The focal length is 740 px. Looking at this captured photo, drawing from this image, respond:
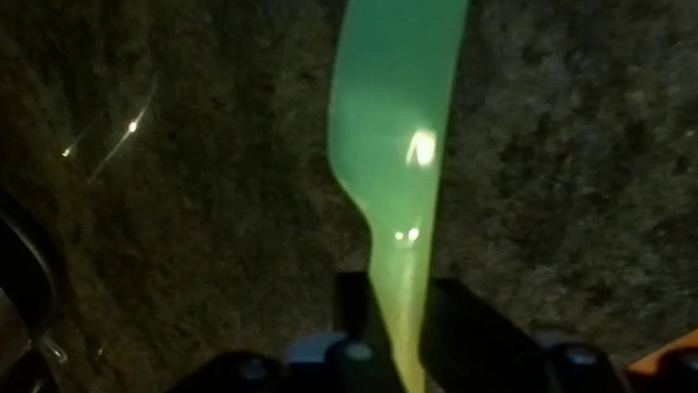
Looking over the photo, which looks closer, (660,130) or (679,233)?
(660,130)

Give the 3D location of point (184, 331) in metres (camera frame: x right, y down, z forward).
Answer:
(-0.111, 0.091, 0.484)

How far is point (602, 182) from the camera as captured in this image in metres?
0.318

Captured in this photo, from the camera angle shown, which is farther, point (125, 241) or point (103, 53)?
point (125, 241)

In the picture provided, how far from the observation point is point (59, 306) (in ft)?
1.609

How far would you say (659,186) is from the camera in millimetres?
312

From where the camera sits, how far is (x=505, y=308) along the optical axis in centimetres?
38.1

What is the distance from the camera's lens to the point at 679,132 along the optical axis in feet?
0.968

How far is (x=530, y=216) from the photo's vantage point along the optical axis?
339 millimetres

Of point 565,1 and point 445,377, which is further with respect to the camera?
point 565,1

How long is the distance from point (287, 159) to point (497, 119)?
0.333 feet

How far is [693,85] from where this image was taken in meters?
0.282

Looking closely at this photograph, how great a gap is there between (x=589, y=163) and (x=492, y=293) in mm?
92

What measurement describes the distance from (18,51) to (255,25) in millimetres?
134

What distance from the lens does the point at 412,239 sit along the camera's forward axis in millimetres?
160

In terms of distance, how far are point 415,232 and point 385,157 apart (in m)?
0.018

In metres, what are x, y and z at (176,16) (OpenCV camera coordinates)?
(-0.076, -0.078, 0.322)

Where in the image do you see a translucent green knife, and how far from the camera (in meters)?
[397,69], 0.146 meters
